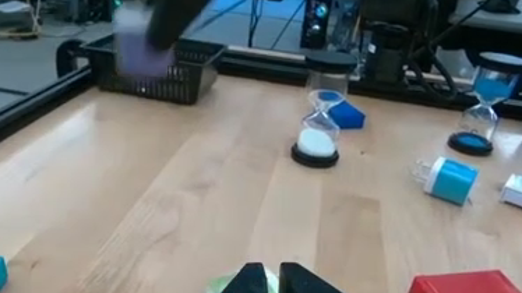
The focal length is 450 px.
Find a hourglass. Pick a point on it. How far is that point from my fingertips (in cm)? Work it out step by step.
Where the fingertips would meet: pixel (268, 278), depth ≈ 11.0 cm
Hourglass: pixel (500, 67), depth ≈ 44.4 cm
Forward = object depth - fingertip depth = 44.4 - 11.0 = 33.4 cm
Right of the fingertips ≈ 26.1 cm
Down from the fingertips ≈ -14.9 cm
Distance = √(forward² + right² + down²) = √(33.4² + 26.1² + (-14.9)²) = 44.9 cm
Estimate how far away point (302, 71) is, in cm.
63.1
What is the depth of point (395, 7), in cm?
55.9
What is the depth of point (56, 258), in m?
0.29
